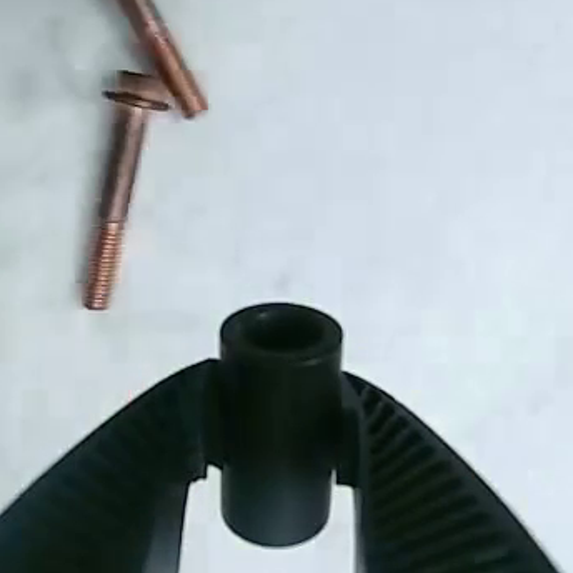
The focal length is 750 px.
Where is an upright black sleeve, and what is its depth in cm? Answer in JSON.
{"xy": [280, 417], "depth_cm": 12.0}
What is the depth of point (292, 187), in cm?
24.4
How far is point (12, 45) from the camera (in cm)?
22.6
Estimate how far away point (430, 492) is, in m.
0.101
